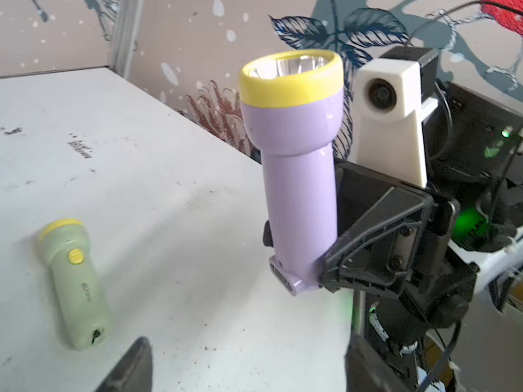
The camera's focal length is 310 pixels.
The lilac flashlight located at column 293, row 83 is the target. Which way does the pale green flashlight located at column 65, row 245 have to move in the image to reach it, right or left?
right
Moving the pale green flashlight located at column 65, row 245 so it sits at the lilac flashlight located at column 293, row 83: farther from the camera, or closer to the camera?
closer
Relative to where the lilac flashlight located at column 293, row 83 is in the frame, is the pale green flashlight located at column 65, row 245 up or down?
down
